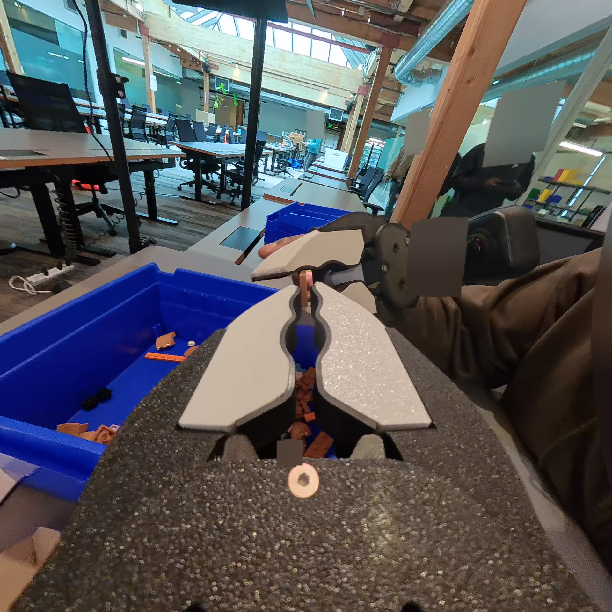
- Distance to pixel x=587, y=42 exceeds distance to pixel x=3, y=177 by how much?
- 1.50 meters
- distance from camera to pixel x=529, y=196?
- 3.87 meters
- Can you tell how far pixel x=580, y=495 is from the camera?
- 0.29 meters
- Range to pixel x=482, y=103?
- 4.05 meters
